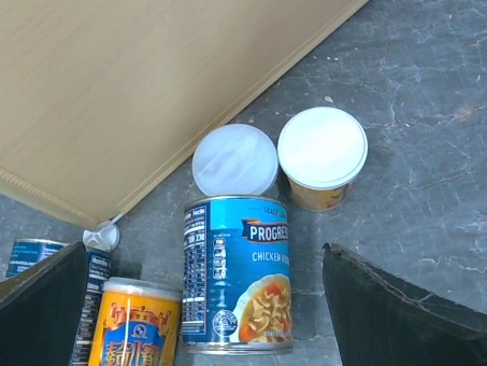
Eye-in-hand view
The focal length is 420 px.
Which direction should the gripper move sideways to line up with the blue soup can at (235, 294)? right
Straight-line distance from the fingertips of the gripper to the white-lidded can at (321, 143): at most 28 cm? yes
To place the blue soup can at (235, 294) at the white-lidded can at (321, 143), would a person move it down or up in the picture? up
